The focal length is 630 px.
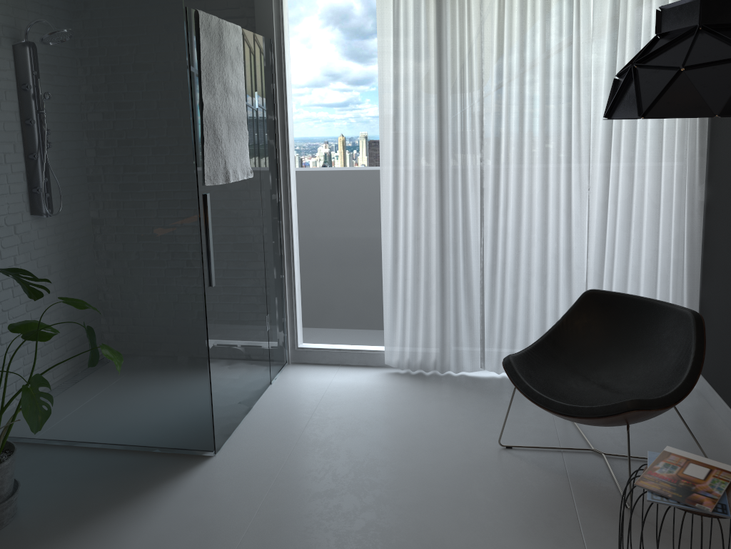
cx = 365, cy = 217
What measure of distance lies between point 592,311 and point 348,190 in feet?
5.37

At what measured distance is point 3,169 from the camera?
303 centimetres

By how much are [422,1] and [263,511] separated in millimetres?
2804

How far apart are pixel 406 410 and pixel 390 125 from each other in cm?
167

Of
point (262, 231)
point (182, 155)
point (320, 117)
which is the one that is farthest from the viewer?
point (320, 117)

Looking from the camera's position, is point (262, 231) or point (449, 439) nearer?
point (449, 439)

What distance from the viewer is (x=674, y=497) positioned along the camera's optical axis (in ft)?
6.18

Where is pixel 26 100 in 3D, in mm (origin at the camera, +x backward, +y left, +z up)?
(-2954, 1590, 551)

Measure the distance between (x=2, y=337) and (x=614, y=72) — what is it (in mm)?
3504

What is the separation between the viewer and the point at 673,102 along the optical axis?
5.29 feet

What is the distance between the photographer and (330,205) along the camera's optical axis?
407 cm

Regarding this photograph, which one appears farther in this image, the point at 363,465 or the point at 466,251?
the point at 466,251

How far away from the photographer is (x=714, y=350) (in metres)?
3.41

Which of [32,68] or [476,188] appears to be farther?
[476,188]

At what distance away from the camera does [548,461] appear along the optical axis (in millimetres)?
2931

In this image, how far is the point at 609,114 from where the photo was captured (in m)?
1.84

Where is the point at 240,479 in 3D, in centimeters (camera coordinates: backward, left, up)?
(-285, 56, -118)

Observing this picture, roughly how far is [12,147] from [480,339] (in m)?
2.78

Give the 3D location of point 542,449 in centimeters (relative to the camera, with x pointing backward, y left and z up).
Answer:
(-304, -86, -111)

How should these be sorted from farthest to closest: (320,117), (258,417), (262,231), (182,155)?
1. (320,117)
2. (262,231)
3. (258,417)
4. (182,155)

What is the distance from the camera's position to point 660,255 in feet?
12.0

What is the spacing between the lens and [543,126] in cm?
362

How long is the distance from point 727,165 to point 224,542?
295 centimetres
